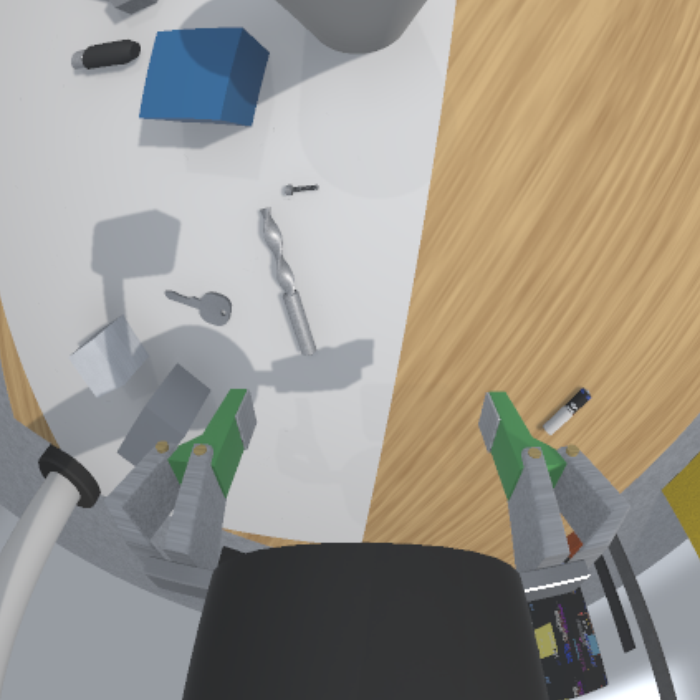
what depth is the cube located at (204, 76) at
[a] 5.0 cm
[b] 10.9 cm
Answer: b
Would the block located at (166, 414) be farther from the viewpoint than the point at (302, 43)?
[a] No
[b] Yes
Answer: b
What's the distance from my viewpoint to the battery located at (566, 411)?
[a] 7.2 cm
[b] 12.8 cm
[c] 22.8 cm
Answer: c
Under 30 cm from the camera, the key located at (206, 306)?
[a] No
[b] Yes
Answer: b
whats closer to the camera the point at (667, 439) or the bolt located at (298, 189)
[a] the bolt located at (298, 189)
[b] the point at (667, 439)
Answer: a
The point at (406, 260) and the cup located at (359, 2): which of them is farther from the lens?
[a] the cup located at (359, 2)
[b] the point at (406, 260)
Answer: b
